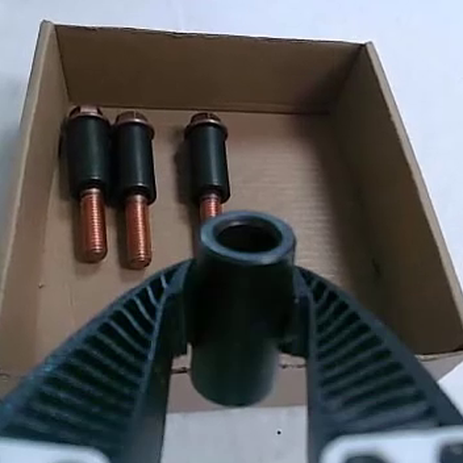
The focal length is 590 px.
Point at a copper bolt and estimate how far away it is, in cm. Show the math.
Pixel: (137, 221)
Edges: (136, 193), (140, 268)
Apparent size = √((140 - 136)² + (268 - 193)²) = 75 px
True size ≈ 3.2 cm
Depth = focal length × true size / apparent size = 590 × 3.2 / 75 = 25.2 cm
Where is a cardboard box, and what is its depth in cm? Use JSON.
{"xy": [321, 155], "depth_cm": 29.5}
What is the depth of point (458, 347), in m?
0.20
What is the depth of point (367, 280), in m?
0.26
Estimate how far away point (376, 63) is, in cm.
27.1
